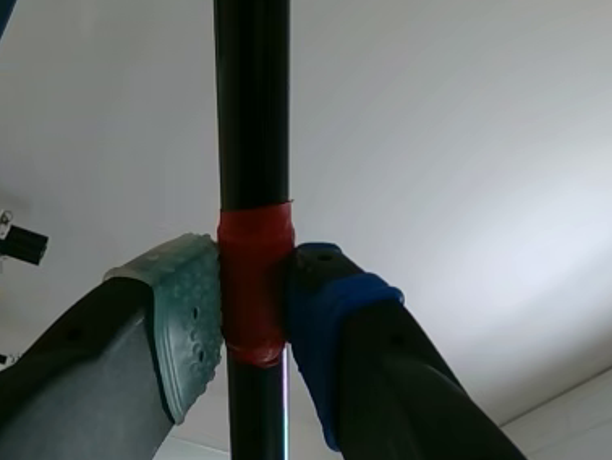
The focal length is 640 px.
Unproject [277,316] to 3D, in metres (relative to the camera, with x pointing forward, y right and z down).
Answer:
(0.125, -0.006, 0.017)

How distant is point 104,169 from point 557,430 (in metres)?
1.738

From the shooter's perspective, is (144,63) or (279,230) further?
(144,63)

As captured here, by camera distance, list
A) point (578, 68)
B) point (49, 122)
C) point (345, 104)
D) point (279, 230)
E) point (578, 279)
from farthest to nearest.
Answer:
point (578, 279)
point (49, 122)
point (345, 104)
point (578, 68)
point (279, 230)

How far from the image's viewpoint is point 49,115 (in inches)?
60.20

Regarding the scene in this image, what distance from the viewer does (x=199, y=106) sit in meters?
1.447

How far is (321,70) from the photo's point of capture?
1339mm

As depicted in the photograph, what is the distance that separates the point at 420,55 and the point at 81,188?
0.970 metres

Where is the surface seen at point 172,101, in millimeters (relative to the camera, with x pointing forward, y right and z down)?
(1449, -303, -292)

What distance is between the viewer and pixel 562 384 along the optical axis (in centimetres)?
218.2

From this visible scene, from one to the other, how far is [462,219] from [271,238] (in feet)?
5.111

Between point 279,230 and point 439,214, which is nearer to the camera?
point 279,230

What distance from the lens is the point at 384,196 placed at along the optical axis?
1599 millimetres

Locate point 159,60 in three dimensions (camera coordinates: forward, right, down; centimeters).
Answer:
(136.8, -31.4, -36.2)

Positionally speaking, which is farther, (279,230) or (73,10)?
(73,10)

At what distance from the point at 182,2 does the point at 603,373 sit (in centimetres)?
175.6

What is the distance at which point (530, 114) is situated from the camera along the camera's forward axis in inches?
53.22

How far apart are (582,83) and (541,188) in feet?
0.994

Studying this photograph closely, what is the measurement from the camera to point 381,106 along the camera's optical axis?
1385 mm

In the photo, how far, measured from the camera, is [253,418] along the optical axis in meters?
0.131

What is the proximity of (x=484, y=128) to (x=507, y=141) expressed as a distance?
0.216ft

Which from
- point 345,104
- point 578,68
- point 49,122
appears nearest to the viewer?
point 578,68

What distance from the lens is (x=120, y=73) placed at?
140.7cm
